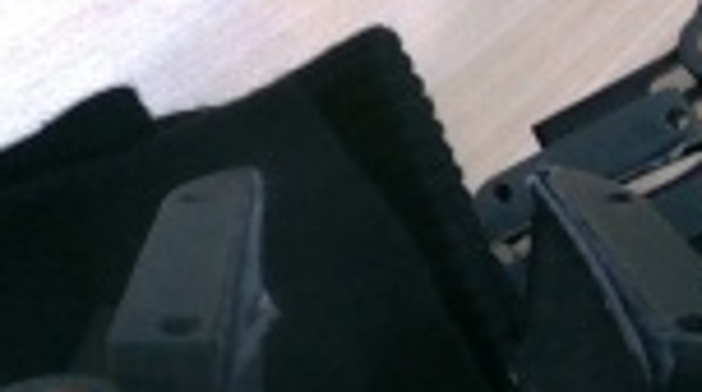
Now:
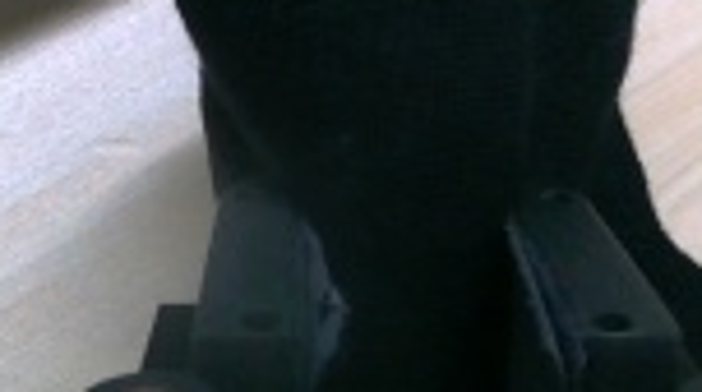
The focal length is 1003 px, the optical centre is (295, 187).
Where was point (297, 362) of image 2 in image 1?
on the gripper
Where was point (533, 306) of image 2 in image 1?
on the gripper
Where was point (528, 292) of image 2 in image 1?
on the gripper
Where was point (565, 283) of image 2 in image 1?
on the gripper
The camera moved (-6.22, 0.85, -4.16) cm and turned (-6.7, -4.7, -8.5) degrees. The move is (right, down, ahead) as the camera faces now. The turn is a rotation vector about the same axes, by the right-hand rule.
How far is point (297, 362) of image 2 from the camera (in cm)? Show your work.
In image 1: it moves with the camera, so can't triangulate
Depth: about 7.5 cm
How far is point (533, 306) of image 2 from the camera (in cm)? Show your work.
In image 1: it moves with the camera, so can't triangulate
Depth: about 8.4 cm
